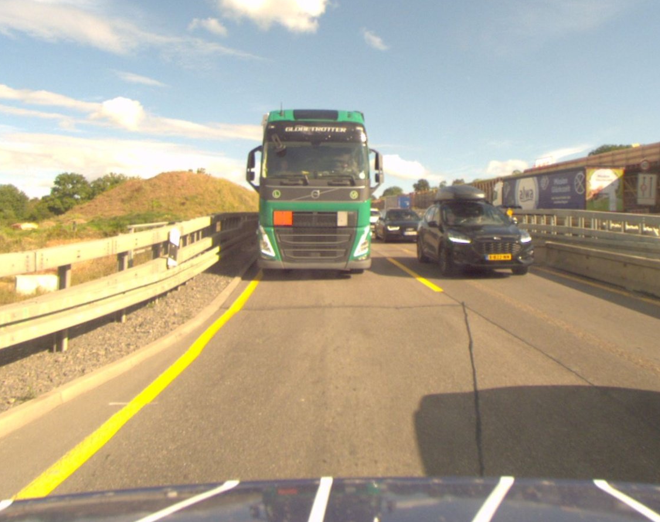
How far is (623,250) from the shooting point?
39.5ft

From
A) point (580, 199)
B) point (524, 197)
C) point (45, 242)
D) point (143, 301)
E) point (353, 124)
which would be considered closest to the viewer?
point (143, 301)

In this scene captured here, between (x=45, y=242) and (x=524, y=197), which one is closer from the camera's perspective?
(x=524, y=197)

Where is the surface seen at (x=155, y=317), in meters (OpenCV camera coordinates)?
(-2.57, 0.81, 7.94)

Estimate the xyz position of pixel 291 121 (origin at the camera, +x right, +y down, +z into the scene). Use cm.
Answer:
(-85, -302, 1132)

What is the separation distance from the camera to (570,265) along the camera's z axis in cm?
1213

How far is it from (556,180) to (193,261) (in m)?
33.0

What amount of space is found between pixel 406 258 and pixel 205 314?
31.7 ft

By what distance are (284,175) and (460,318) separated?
5762 mm

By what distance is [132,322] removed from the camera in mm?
7543

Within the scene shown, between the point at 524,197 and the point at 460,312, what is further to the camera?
the point at 524,197

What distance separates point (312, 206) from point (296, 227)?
255cm

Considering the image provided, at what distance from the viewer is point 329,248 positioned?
11690 millimetres

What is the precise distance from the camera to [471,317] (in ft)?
26.9

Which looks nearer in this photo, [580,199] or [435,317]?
[435,317]

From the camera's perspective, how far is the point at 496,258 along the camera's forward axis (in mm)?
11193

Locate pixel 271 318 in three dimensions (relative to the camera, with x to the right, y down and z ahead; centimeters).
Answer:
(-89, 86, 830)

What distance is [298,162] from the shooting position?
1276 centimetres

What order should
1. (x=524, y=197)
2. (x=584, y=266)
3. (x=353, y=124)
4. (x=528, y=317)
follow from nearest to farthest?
(x=528, y=317) → (x=584, y=266) → (x=353, y=124) → (x=524, y=197)

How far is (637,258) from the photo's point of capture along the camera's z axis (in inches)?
455

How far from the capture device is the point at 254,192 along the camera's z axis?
1124cm

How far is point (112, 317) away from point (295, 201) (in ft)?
18.1

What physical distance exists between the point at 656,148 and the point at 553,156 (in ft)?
48.9
